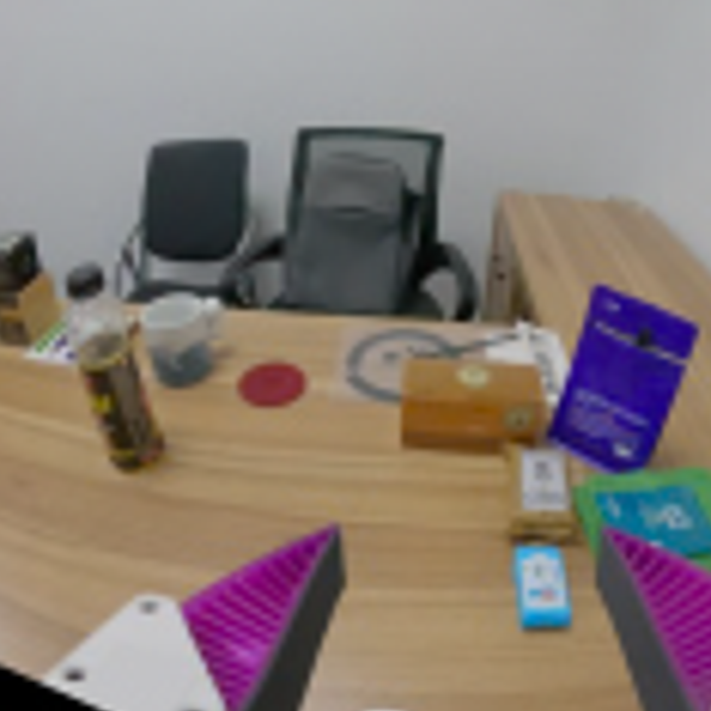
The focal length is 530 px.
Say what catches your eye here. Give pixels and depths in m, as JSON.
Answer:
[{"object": "small upright dark bottle-like container", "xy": [112, 385], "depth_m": 0.501}]

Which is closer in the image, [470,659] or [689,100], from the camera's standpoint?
[470,659]

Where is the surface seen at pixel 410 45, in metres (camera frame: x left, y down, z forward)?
(-0.132, -1.022, 1.542)

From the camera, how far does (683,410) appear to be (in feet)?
2.030

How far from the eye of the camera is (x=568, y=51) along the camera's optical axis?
58.09 inches

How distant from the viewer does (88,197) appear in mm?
1952

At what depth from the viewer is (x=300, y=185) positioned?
4.769 ft

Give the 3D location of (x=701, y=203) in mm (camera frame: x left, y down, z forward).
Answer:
(-836, -380, 1067)

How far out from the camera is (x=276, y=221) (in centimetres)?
194.8

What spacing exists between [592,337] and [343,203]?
3.050 feet

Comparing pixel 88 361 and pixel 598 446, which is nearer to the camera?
pixel 88 361

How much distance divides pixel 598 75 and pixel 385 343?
55.95 inches

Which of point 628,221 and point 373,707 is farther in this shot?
point 628,221

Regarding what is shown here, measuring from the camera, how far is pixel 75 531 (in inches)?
18.92

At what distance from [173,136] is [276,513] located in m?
1.714

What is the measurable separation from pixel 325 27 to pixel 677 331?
1.585 m

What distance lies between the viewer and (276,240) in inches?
56.63

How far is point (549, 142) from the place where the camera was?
166.6 centimetres
